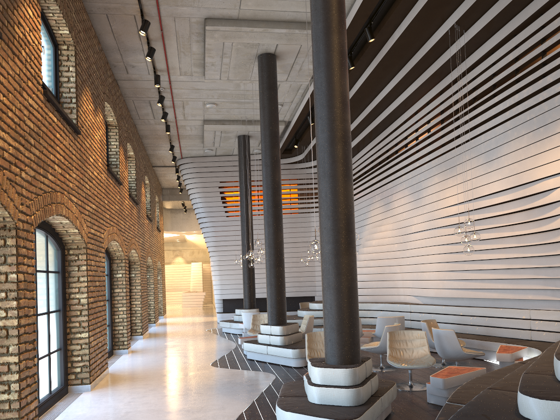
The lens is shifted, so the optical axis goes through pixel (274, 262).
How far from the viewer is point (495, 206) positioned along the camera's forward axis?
8.13 m

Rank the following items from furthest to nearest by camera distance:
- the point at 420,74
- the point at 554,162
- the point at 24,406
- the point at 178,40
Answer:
the point at 420,74 > the point at 178,40 > the point at 554,162 > the point at 24,406

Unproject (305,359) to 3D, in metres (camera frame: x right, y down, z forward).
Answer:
(0.56, 1.75, 8.65)

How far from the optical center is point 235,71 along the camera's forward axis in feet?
33.5

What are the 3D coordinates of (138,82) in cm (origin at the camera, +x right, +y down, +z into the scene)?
(-307, -406, 1088)

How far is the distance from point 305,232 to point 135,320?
274 inches

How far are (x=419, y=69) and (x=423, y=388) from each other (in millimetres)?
6224

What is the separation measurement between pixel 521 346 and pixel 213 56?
25.2ft

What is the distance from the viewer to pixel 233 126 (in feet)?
45.3

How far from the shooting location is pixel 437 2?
745 centimetres

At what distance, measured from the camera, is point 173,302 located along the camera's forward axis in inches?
1380

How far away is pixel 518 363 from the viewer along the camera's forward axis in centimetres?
631

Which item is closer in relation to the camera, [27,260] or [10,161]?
[10,161]

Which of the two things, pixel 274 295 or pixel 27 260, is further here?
pixel 274 295

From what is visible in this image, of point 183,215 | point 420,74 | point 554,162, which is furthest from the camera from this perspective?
point 183,215

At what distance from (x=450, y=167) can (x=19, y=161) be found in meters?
7.49

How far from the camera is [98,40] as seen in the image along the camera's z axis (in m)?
8.92

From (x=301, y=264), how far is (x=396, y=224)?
610 cm

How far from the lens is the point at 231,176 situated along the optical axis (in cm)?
1769

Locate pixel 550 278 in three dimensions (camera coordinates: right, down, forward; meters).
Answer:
(4.56, 0.27, 7.95)

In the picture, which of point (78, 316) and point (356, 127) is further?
point (356, 127)

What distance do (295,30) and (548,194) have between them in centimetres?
505

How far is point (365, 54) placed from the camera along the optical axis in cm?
953
